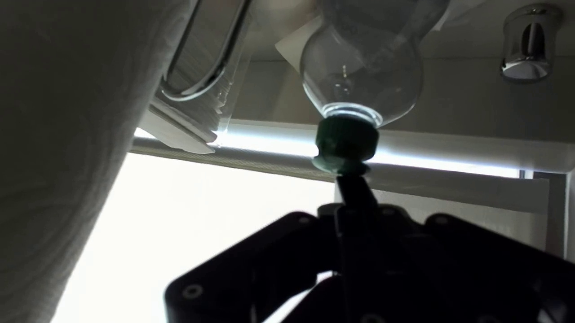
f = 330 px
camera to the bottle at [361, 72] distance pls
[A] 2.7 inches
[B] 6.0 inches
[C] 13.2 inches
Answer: [B]
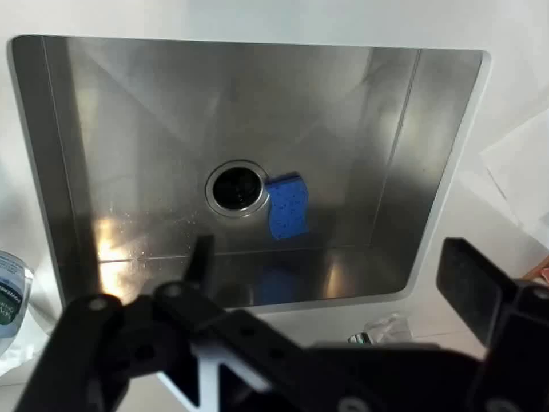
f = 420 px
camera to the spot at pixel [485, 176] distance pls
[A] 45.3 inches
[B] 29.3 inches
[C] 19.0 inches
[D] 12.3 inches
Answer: [B]
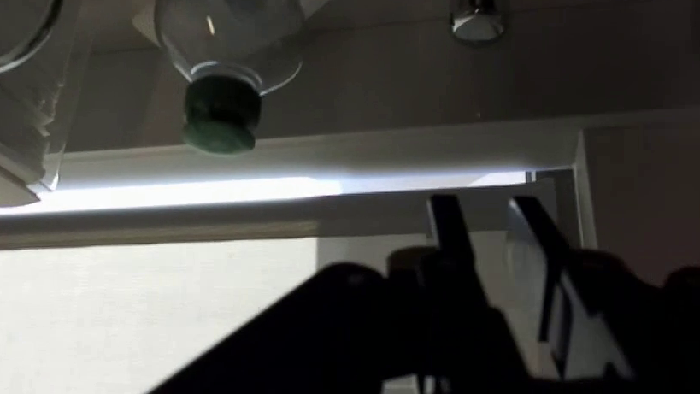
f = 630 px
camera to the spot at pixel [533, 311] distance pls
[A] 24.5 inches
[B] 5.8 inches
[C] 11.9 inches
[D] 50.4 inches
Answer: [B]
